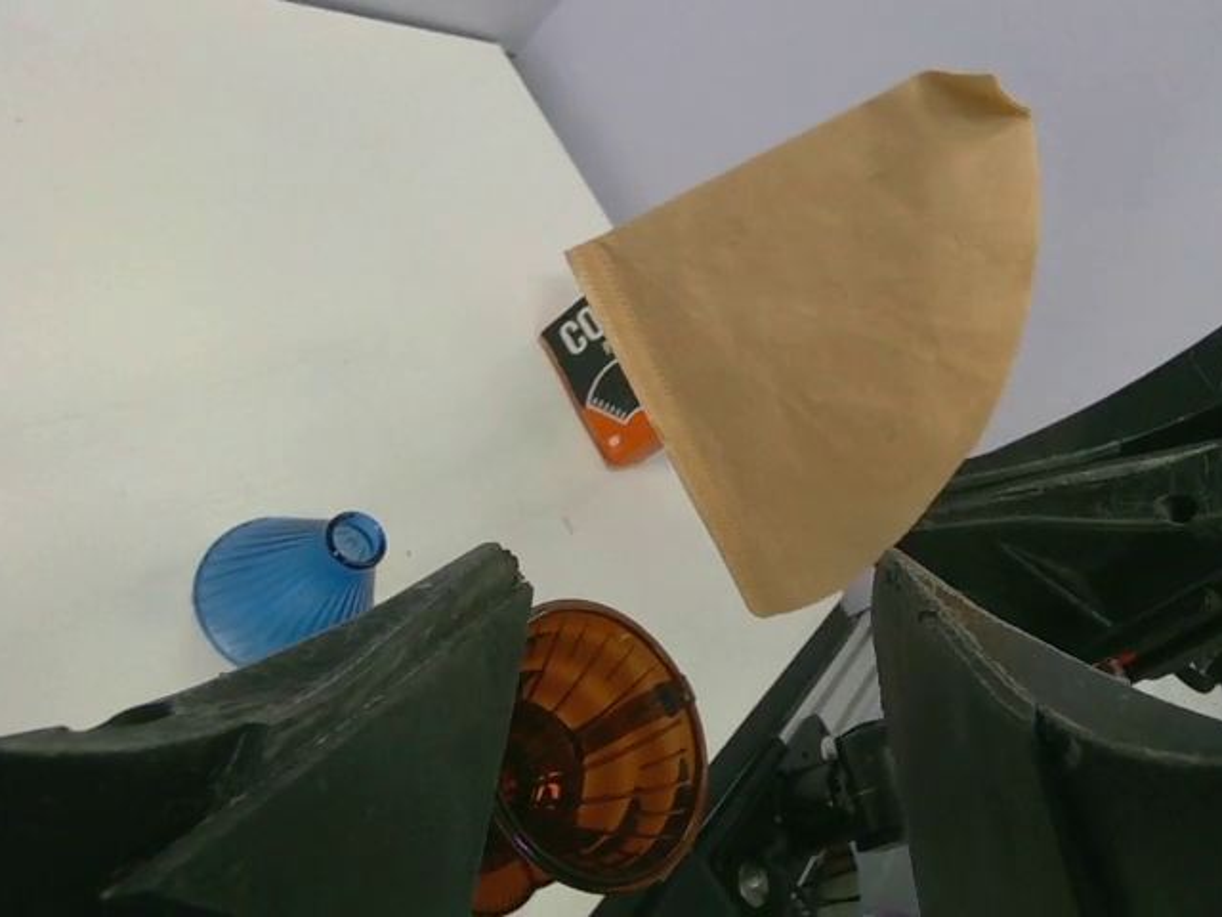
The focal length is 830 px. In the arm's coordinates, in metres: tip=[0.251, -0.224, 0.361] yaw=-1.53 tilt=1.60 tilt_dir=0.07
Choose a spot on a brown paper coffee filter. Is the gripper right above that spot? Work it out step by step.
Brown paper coffee filter: at (808, 297)
Going straight down, the gripper lands at: (114, 903)
Gap right in the picture ≈ 0.011 m
Gap up in the picture ≈ 0.065 m
Picture right, in the arm's axes = (cos(yaw), sin(yaw)) = (cos(-1.53), sin(-1.53)) = (0.041, -0.999)
Picture up, in the arm's axes = (-sin(yaw), cos(yaw)) = (0.999, 0.041)
Move = gap right * picture right + gap up * picture up = 0.011 * (0.041, -0.999) + 0.065 * (0.999, 0.041) = (0.065, -0.008) m
Goal = tip + move = (0.251, -0.224) + (0.065, -0.008) = (0.316, -0.232) m
Distance to move = sqrt(0.065^2 + (-0.008)^2) = 0.065 m
Lined up (within 0.02 m)? 0.065 >= 0.02, so no
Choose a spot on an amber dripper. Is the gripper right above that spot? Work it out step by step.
Amber dripper: at (600, 782)
Going straight down, the gripper lands at: (114, 903)
Gap right in the picture ≈ 0.120 m
Gap up in the picture ≈ 0.039 m
Picture right, in the arm's axes = (cos(yaw), sin(yaw)) = (cos(-1.53), sin(-1.53)) = (0.041, -0.999)
Picture up, in the arm's axes = (-sin(yaw), cos(yaw)) = (0.999, 0.041)
Move = gap right * picture right + gap up * picture up = 0.120 * (0.041, -0.999) + 0.039 * (0.999, 0.041) = (0.044, -0.118) m
Goal = tip + move = (0.251, -0.224) + (0.044, -0.118) = (0.295, -0.342) m
Distance to move = sqrt(0.044^2 + (-0.118)^2) = 0.126 m
Lined up (within 0.02 m)? 0.126 >= 0.02, so no
